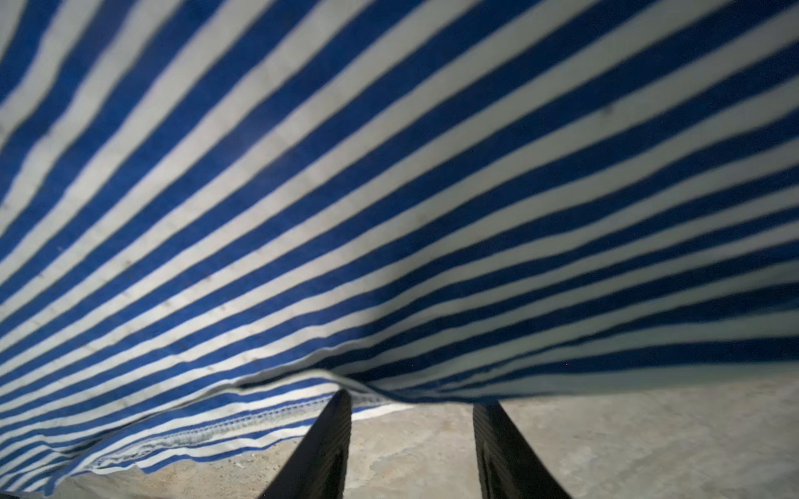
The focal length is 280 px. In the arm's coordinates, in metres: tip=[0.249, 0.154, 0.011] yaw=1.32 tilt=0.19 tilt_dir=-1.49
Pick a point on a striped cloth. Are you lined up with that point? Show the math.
Striped cloth: at (353, 236)
Where the gripper would land: (408, 398)
Offset right in the image ≈ -0.014 m
Offset up in the image ≈ 0.056 m
Image right, in the arm's axes = (cos(yaw), sin(yaw)) = (cos(1.32), sin(1.32)) = (0.248, 0.969)
Image up, in the arm's axes = (-sin(yaw), cos(yaw)) = (-0.969, 0.248)
Move = offset right × image right + offset up × image up = -0.014 × (0.248, 0.969) + 0.056 × (-0.969, 0.248) = (-0.058, 0.000) m
Goal = tip + move = (0.249, 0.154) + (-0.058, 0.000) = (0.191, 0.154) m
Length of the move = √((-0.058)² + 0.000²) = 0.058 m
Lined up (within 0.02 m)? 0.058 ≥ 0.02, so no
